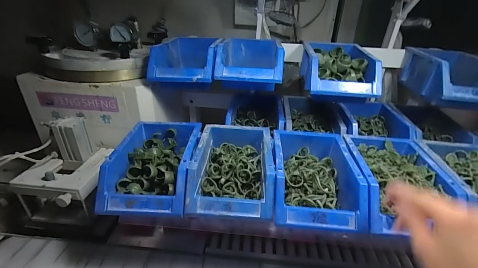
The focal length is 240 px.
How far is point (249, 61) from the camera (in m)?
0.469
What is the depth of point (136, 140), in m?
0.367
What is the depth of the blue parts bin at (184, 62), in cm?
51.7
